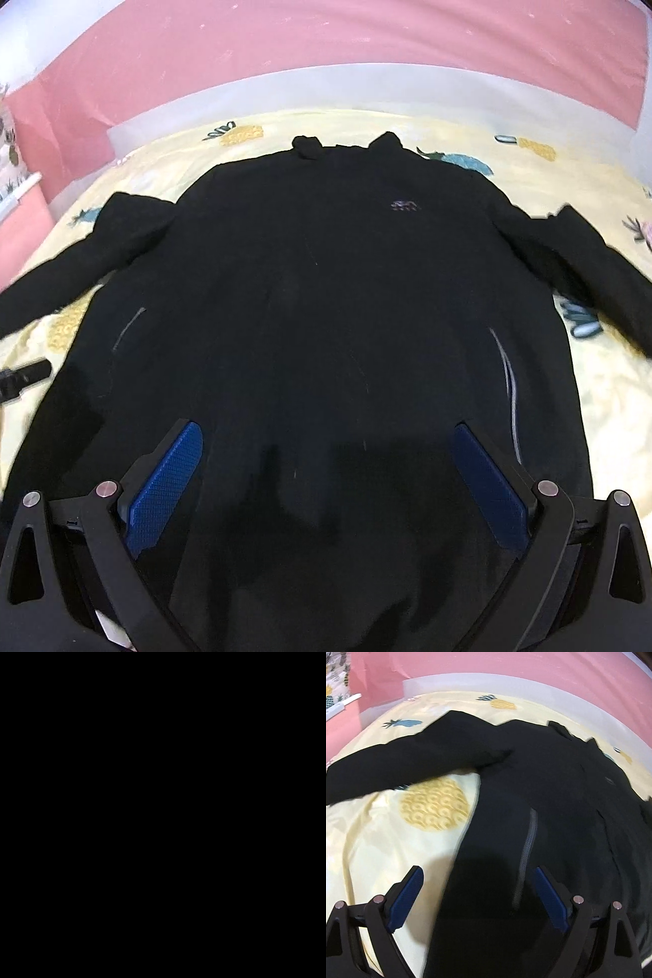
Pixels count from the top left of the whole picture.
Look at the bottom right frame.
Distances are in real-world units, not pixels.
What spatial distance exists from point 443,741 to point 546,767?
0.676 ft

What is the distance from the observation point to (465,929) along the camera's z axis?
0.121 metres

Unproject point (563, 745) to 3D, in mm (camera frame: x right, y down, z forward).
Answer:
(204, -188, 352)

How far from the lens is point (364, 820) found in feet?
0.607

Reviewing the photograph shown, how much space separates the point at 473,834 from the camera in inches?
7.60

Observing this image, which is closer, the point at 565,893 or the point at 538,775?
the point at 565,893

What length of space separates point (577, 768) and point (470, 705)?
1.603 ft

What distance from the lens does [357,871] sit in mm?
139

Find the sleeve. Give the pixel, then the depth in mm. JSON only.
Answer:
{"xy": [404, 764], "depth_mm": 229}

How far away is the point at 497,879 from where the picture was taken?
0.159 m

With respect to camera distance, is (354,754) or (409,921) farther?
(354,754)

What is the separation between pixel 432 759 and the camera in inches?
9.50

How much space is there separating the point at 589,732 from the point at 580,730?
8.1 cm

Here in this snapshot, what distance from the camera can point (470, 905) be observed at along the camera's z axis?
0.138 meters

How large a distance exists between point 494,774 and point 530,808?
88 millimetres

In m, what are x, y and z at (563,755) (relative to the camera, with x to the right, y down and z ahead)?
(0.179, -0.144, 0.320)

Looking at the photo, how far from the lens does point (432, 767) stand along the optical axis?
240 mm

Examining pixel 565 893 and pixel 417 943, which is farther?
pixel 417 943
